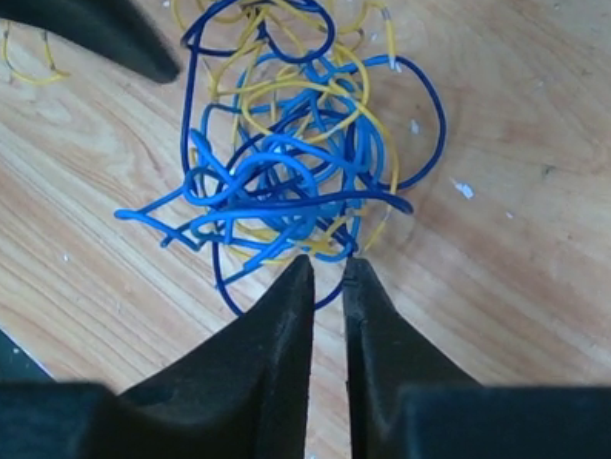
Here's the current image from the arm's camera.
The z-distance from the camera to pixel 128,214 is 25cm.
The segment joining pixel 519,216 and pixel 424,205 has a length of 3cm.
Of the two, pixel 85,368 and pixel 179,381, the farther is pixel 85,368.
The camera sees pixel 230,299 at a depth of 23cm.
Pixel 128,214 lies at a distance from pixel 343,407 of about 10cm.
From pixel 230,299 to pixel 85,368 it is 6cm.
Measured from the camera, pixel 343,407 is 21cm away.
